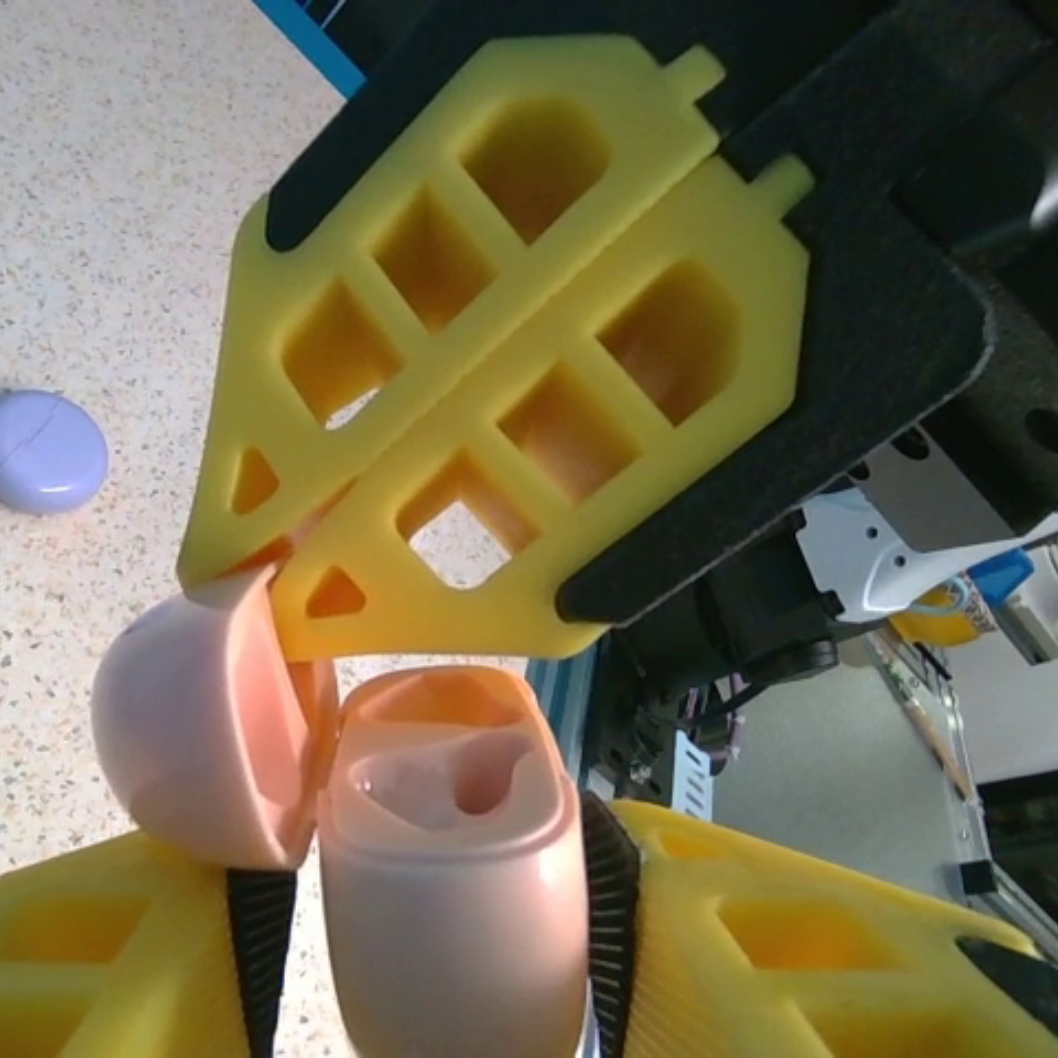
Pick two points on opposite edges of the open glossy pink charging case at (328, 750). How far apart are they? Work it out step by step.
Physical span ≈ 4.6 cm
Edge pixels: (180, 597), (582, 1012)
Apparent span = √((582 − 180)² + (1012 − 597)²) = 578 px
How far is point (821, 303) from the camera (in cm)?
6.5
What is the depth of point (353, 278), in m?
0.076
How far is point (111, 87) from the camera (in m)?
0.452
